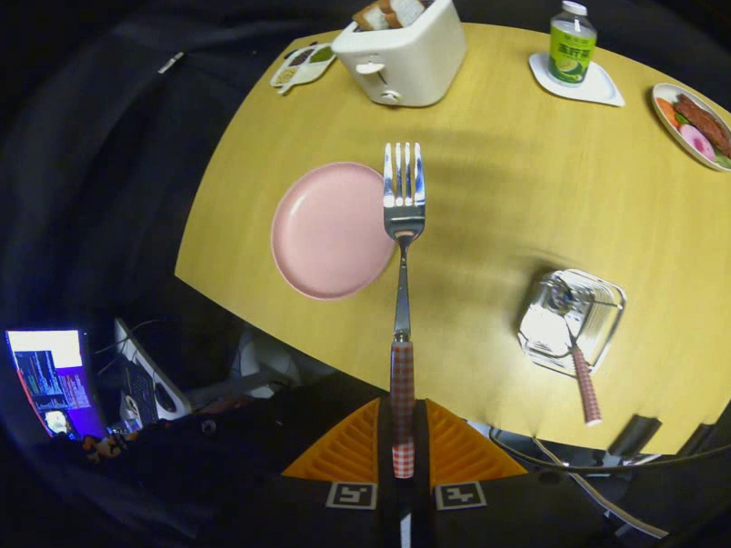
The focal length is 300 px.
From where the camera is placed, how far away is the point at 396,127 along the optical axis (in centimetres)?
40.5

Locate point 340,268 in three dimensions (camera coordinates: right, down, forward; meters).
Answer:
(-0.035, -0.009, 0.417)

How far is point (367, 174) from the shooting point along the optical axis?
1.303 feet

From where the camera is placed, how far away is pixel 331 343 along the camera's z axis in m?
0.427

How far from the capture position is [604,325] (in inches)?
10.40

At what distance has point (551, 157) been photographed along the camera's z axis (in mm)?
305

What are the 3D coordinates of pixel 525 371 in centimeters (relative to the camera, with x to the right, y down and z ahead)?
(19.2, 13.6, 30.6)

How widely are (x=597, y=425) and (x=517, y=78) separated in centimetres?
60.5

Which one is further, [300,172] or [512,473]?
[300,172]

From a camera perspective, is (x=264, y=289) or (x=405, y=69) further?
(x=264, y=289)

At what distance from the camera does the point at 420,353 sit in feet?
1.207

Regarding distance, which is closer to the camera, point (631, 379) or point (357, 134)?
point (631, 379)

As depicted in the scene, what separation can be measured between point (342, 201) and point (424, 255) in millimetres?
152

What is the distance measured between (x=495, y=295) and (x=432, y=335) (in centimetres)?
9.8

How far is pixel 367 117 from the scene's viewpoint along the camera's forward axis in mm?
430

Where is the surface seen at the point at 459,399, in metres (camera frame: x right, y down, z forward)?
(0.118, 0.187, 0.341)

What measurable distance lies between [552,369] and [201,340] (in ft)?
4.594

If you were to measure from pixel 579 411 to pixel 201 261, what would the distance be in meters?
0.726

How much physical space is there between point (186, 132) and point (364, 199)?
84.8cm

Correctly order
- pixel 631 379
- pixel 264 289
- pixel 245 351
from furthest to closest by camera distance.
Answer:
1. pixel 245 351
2. pixel 264 289
3. pixel 631 379

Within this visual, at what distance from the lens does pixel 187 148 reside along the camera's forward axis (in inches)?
31.93

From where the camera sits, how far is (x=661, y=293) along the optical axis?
23.0 centimetres

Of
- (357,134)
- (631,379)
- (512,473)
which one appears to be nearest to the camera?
(512,473)
